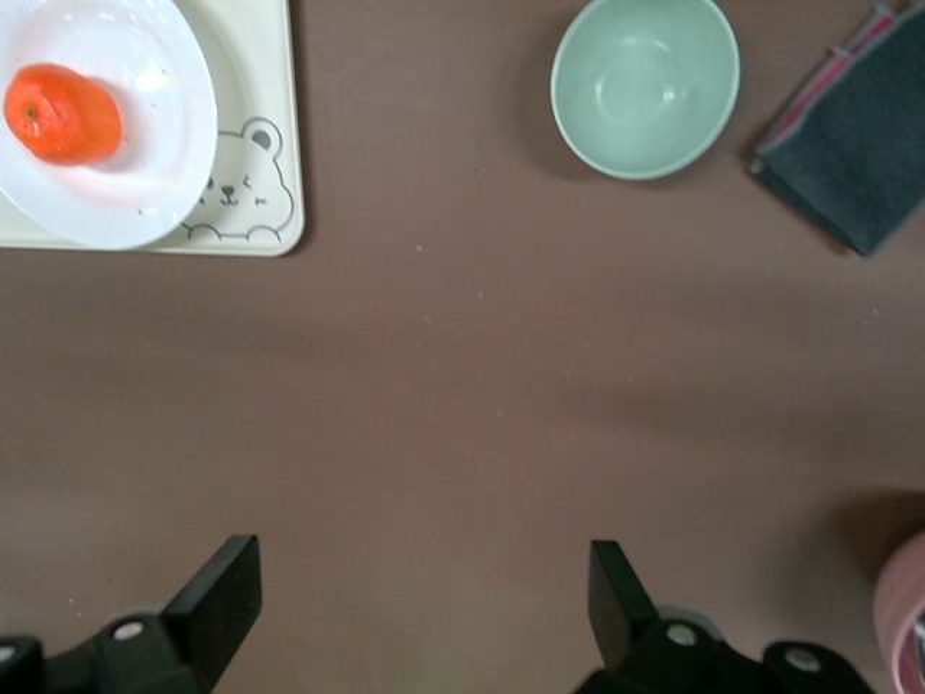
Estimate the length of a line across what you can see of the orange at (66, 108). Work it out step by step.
Physical size ~ 7.2 cm
Edge pixels: (42, 159), (83, 76)
Size in the image = sqrt((83 - 42)**2 + (159 - 76)**2) = 93 px
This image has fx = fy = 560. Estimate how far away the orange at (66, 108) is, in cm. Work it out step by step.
Depth = focal length * physical size / size in the image = 560 * 7.2 / 93 = 43.4 cm
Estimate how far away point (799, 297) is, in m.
0.448
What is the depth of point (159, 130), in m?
0.474
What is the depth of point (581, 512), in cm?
53.6
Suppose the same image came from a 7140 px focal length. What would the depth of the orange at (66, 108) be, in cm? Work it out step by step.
Depth = focal length * physical size / size in the image = 7140 * 7.2 / 93 = 552.8 cm
